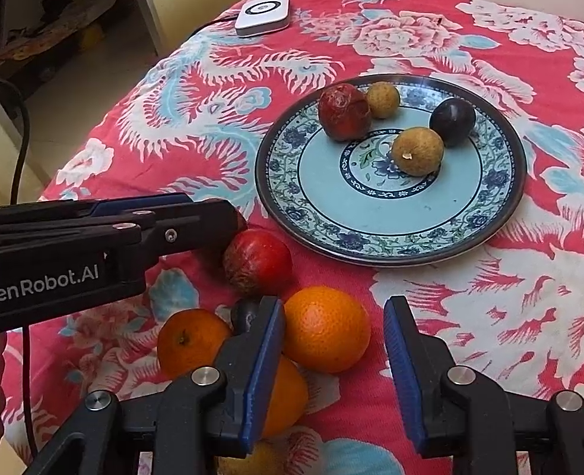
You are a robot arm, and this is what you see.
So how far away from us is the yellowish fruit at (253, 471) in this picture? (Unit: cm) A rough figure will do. The camera sees the yellowish fruit at (253, 471) at a depth of 11 centimetres.
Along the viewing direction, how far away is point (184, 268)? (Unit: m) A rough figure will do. Along the camera's viewing axis, point (184, 268) is 0.19 metres out.
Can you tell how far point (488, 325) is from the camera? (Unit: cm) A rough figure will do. The distance between the lens and point (488, 325) is 14 centimetres.
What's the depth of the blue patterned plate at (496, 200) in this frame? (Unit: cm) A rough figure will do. The blue patterned plate at (496, 200) appears at a camera distance of 16 centimetres.
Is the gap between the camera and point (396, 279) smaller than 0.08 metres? no
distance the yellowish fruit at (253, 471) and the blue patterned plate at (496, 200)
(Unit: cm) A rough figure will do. The Euclidean distance from the yellowish fruit at (253, 471) to the blue patterned plate at (496, 200) measures 16 centimetres.
